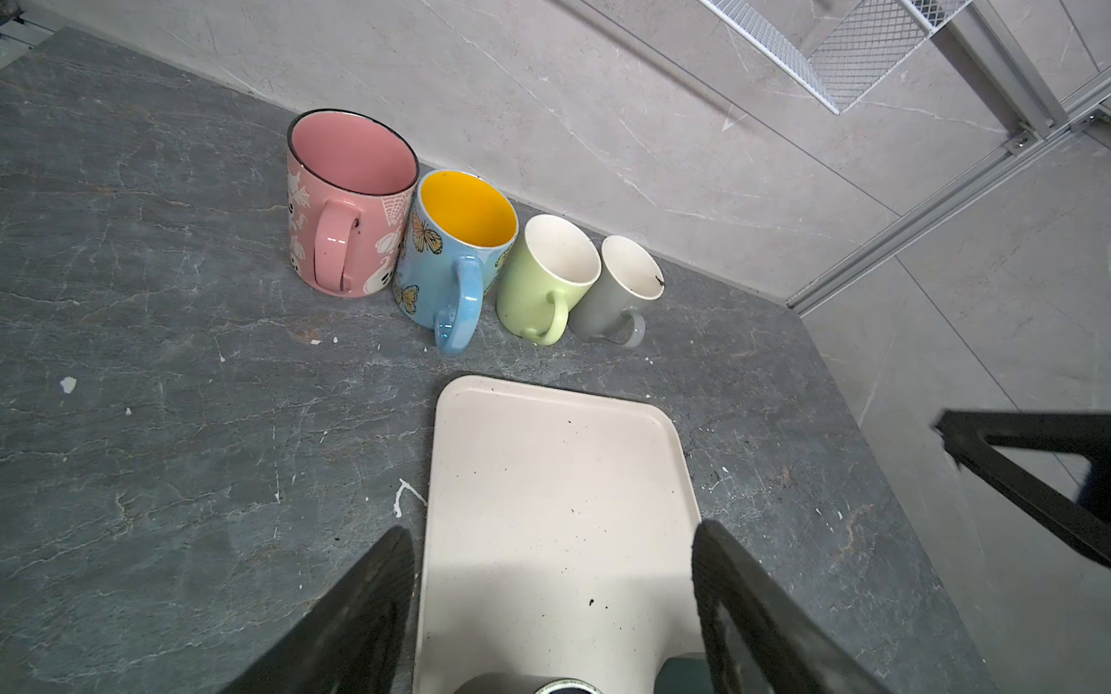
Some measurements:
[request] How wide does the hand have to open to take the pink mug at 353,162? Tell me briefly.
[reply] Looks like 8.4 centimetres.
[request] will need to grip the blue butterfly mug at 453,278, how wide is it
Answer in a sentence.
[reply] I'd put it at 7.8 centimetres.
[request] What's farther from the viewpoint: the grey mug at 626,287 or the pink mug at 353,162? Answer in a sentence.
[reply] The grey mug, it's more distant.
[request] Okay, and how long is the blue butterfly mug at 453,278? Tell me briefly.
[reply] Somewhere around 13.3 centimetres.
